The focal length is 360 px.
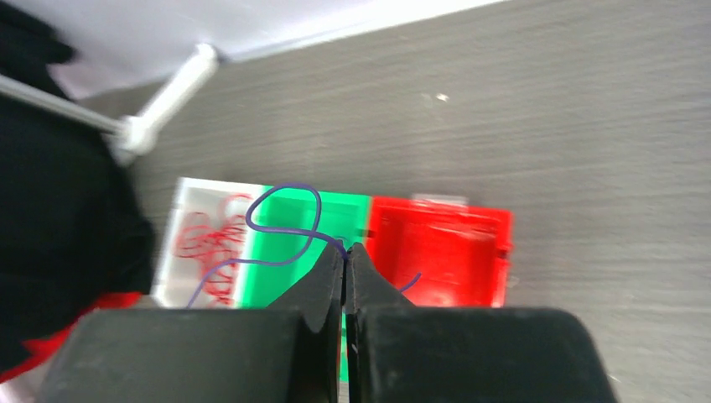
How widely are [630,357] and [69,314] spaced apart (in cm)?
62.1

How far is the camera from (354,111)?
0.447 metres

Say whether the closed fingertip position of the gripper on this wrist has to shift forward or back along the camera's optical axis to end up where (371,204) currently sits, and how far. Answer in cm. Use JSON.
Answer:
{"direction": "forward", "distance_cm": 18.2}

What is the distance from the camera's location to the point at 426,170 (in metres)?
0.399

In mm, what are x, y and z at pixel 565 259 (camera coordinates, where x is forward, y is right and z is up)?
(333, 199, -49)

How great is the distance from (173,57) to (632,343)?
0.685 meters

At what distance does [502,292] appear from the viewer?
0.278m

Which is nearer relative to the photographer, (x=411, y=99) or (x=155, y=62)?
(x=411, y=99)

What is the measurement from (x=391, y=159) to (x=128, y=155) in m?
0.433

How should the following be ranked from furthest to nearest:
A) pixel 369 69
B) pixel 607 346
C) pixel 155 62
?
pixel 155 62 → pixel 369 69 → pixel 607 346

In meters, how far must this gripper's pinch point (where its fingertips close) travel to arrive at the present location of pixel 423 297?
0.248

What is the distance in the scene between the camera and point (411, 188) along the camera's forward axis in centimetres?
40.2

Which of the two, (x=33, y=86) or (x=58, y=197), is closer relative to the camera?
(x=58, y=197)

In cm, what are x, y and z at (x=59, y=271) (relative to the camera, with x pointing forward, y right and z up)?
(42.9, -34.8, -7.8)

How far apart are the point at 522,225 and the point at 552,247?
0.033 metres

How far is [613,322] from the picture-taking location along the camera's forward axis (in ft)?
1.019

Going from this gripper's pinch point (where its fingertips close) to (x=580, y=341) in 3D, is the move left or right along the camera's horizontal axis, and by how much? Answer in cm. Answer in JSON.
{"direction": "right", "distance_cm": 2.4}

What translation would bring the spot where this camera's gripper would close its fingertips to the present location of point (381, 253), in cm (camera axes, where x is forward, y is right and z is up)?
(20.7, 3.3, -2.8)

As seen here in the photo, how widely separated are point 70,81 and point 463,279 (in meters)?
0.720

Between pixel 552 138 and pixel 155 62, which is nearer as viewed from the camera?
pixel 552 138

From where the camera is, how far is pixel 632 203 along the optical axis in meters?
0.321

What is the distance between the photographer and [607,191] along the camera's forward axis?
331mm

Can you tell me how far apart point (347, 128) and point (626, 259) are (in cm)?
31.4

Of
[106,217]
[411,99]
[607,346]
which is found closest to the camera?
[607,346]

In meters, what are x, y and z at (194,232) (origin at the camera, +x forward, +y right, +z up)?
(0.439, -0.190, -0.033)

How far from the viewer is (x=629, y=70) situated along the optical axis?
13.47 inches

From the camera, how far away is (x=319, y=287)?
0.094 metres
